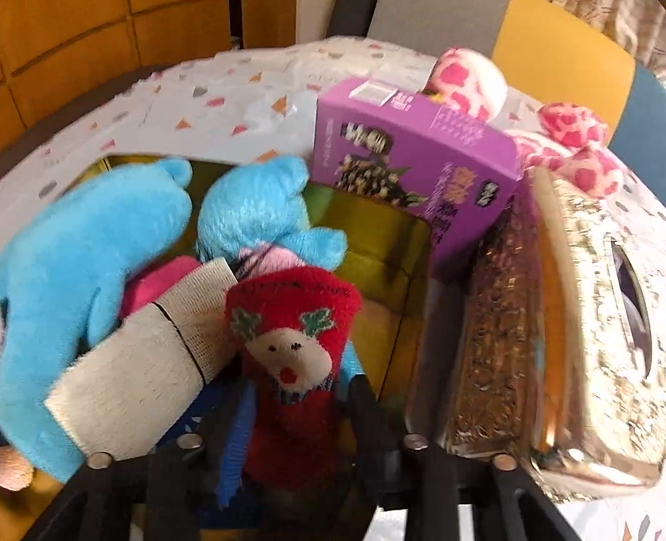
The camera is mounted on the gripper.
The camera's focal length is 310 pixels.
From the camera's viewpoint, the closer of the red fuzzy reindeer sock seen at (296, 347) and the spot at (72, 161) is the red fuzzy reindeer sock seen at (296, 347).
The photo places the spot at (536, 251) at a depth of 12.1 centimetres.
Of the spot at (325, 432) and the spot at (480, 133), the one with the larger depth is the spot at (480, 133).
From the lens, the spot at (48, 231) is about 10.5 centimetres away.
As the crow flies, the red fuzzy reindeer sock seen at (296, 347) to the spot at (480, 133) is 15.7 centimetres.
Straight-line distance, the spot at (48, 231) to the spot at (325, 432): 16.6 centimetres.
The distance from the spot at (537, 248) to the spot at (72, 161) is 50.7 centimetres.
